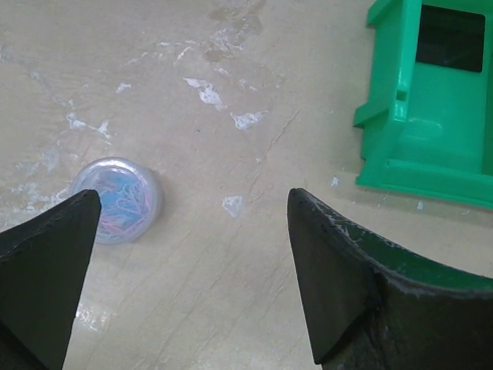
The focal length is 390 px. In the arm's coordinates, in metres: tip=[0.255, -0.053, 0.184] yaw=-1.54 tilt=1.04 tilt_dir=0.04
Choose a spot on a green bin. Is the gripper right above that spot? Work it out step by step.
Green bin: pixel (444, 119)
Going straight down, the gripper lands at: (203, 206)
Offset right in the image ≈ 0.201 m
Offset up in the image ≈ 0.071 m
Image right, in the arm's axes = (cos(yaw), sin(yaw)) = (cos(-1.54), sin(-1.54)) = (0.031, -1.000)
Image up, in the arm's axes = (-sin(yaw), cos(yaw)) = (1.000, 0.031)
Move = offset right × image right + offset up × image up = 0.201 × (0.031, -1.000) + 0.071 × (1.000, 0.031) = (0.077, -0.199) m
New position = tip + move = (0.255, -0.053) + (0.077, -0.199) = (0.332, -0.252) m
Distance to move = √(0.077² + (-0.199)²) = 0.213 m
Lined up (within 0.02 m)? 0.213 ≥ 0.02, so no
